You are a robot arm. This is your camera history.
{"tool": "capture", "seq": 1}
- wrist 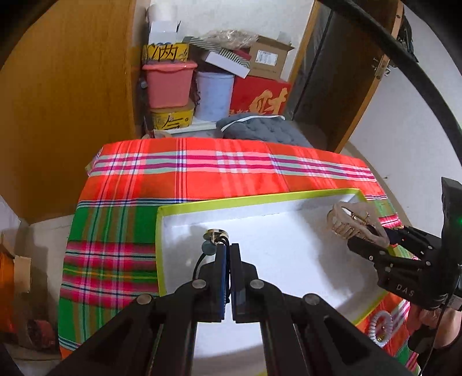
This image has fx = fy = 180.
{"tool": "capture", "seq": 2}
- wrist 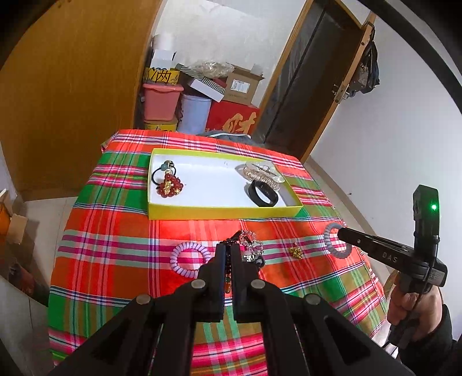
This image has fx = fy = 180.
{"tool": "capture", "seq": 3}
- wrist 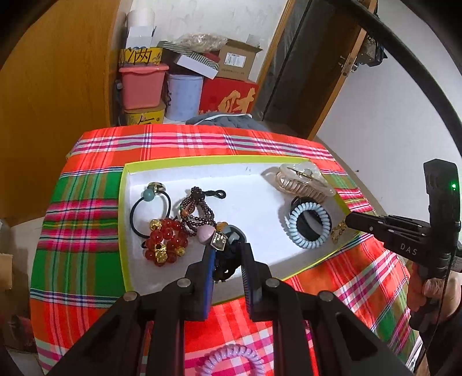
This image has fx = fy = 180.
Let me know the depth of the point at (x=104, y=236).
5.6 in.
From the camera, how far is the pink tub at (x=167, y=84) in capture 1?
22.4 in.
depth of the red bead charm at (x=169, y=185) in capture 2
10.2 in.
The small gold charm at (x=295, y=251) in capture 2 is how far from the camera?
11.1 in.
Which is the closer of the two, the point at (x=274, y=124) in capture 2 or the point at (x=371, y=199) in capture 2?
The point at (x=371, y=199) in capture 2.
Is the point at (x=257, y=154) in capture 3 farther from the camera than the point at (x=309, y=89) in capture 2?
Nope.
